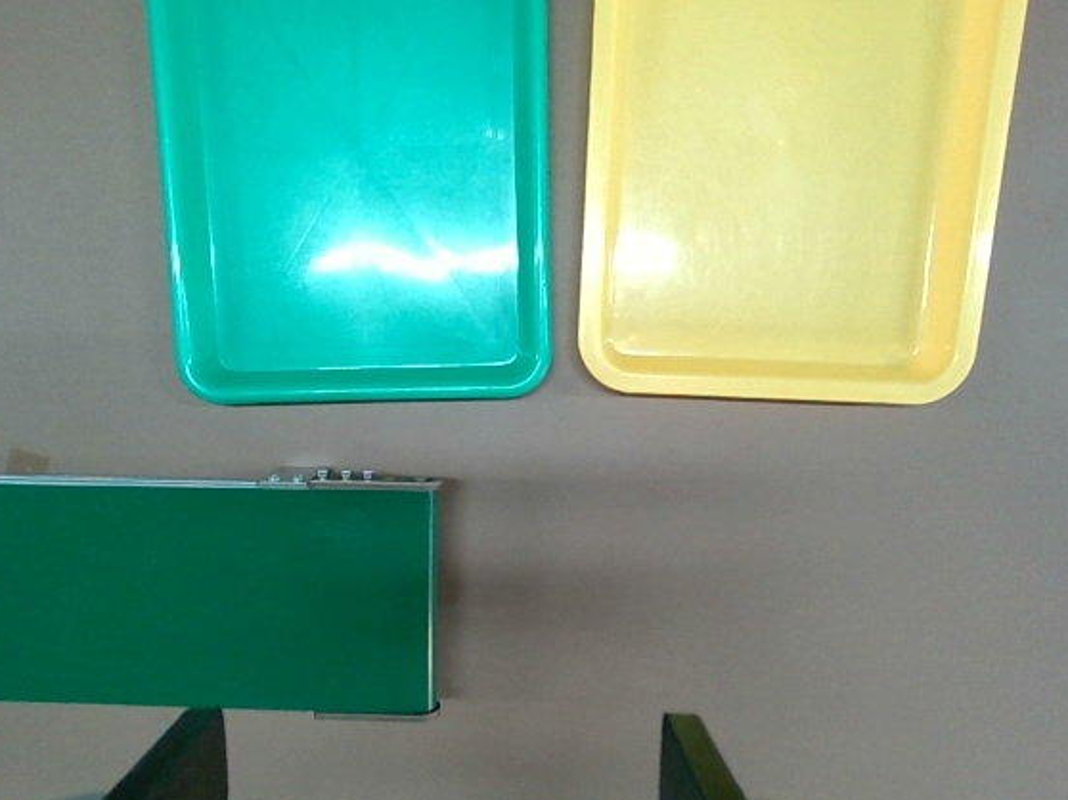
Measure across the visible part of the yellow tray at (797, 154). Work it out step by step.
Real span ≈ 26.1 cm
Edge pixels: (588, 187), (996, 203)
Apparent span = sqrt((996 - 588)^2 + (203 - 187)^2) = 408 px
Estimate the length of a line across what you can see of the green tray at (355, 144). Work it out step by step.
Real span ≈ 25.1 cm
Edge pixels: (165, 202), (548, 197)
Apparent span = sqrt((548 - 165)^2 + (202 - 197)^2) = 383 px
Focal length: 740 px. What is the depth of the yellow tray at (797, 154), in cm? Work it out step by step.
Depth = focal length * real span / apparent span = 740 * 26.1 / 408 = 47.3 cm
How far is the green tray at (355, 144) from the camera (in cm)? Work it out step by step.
Depth = focal length * real span / apparent span = 740 * 25.1 / 383 = 48.5 cm
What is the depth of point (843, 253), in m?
0.50
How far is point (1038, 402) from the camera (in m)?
0.51
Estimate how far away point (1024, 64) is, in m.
0.48
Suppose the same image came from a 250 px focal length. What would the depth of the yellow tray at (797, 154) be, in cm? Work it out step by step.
Depth = focal length * real span / apparent span = 250 * 26.1 / 408 = 16.0 cm
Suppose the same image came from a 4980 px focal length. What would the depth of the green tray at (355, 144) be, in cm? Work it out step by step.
Depth = focal length * real span / apparent span = 4980 * 25.1 / 383 = 326.4 cm
